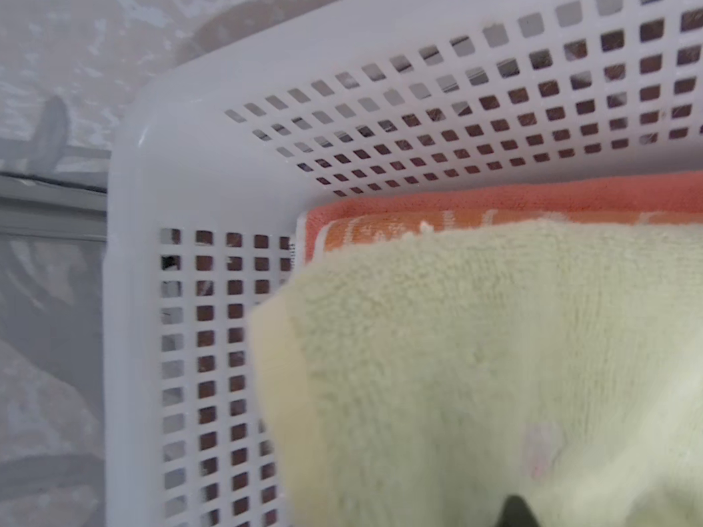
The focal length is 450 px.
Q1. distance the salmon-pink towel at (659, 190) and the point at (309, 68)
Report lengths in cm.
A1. Roughly 13.5 centimeters

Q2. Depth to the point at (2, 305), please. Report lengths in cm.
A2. Roughly 33.5 centimeters

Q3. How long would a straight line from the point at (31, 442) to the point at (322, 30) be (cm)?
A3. Roughly 31.9 centimeters

